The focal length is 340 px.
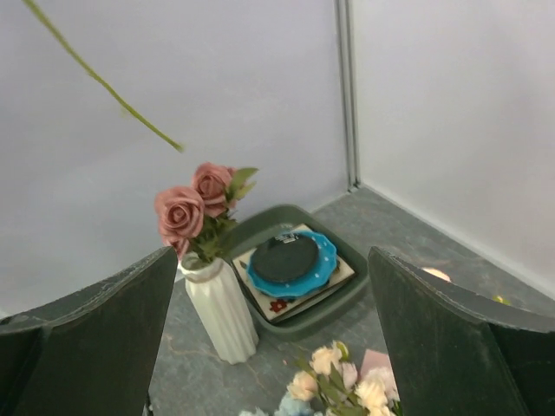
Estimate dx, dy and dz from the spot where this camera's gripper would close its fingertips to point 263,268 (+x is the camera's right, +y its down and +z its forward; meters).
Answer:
(-0.025, 0.106, 0.574)

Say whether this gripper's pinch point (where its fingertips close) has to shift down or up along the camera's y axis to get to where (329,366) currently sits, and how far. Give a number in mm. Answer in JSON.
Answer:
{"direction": "down", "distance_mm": 208}

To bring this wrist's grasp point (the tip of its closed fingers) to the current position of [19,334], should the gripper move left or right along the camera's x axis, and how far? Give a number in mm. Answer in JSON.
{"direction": "left", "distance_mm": 44}

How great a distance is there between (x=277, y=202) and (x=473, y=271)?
1.663 feet

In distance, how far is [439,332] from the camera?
8.6cm

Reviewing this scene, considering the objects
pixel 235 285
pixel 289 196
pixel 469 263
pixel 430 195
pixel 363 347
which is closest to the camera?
pixel 235 285

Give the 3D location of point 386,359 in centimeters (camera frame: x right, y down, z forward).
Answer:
(18.9, 25.8, 57.6)

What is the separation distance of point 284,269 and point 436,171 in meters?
0.408

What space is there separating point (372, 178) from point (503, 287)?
17.53 inches

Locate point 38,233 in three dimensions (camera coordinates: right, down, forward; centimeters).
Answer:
(-49.5, 5.2, 69.9)

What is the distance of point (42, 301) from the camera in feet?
2.518

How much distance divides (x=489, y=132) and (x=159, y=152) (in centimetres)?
66.1

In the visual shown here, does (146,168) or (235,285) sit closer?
(235,285)

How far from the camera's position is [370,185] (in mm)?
998

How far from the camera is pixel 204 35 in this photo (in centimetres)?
68.3

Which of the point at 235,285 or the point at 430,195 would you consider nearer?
the point at 235,285

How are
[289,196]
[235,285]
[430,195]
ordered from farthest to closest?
[289,196] > [430,195] > [235,285]

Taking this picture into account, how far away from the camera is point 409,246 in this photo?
30.56 inches

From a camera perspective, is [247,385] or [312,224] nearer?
[247,385]

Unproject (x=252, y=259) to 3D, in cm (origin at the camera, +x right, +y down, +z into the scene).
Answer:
(-5.1, 11.2, 75.0)

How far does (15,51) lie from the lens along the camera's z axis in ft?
1.819

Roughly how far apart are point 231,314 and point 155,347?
1.449 ft

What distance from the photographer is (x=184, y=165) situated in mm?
785

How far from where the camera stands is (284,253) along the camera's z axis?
74.6cm

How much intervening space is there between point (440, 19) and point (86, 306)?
0.730m

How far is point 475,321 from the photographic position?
71mm

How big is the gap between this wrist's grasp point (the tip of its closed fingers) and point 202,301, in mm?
407
